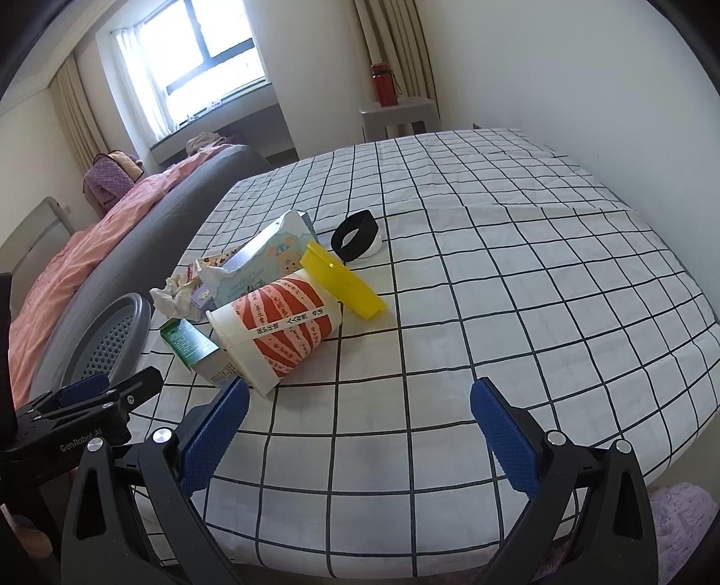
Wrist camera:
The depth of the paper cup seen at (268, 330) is 16.3 centimetres.
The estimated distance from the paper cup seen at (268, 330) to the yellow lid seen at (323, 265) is 5.5 centimetres.
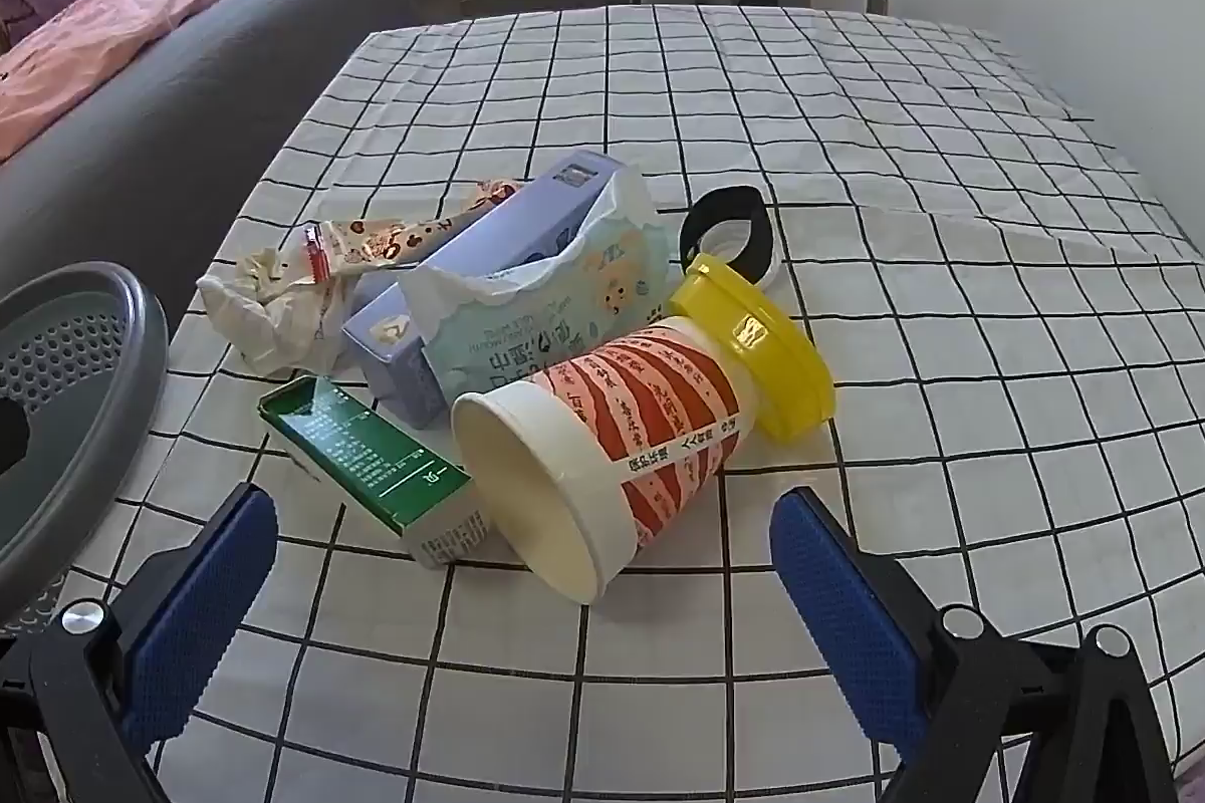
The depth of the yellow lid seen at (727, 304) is 18.9 centimetres.
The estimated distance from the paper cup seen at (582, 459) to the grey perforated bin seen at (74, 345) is 41.7 centimetres.
